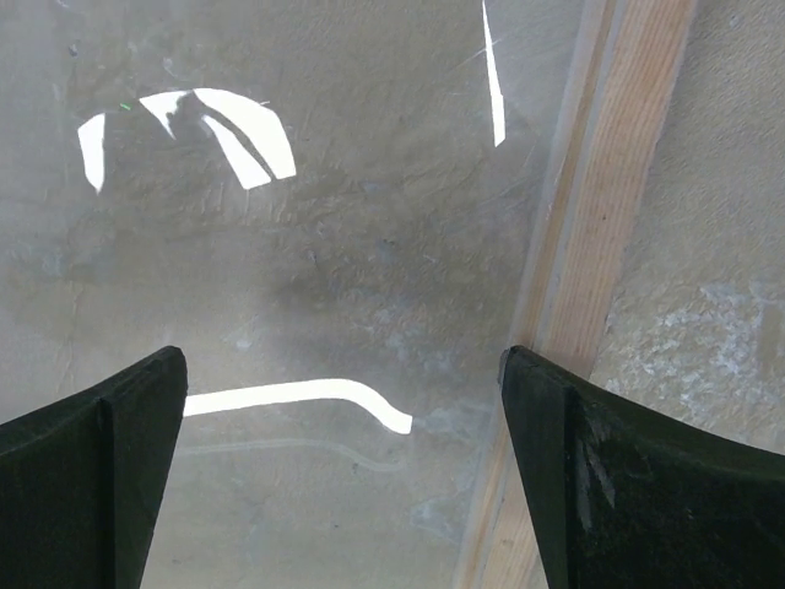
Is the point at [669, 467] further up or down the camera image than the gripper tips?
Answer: down
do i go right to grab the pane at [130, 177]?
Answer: no
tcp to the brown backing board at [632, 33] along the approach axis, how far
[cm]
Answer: about 5 centimetres
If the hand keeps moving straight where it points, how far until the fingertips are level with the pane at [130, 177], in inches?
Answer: about 2 inches
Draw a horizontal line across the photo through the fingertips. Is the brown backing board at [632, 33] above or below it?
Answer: above
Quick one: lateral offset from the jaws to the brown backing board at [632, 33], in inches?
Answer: right by 3 inches
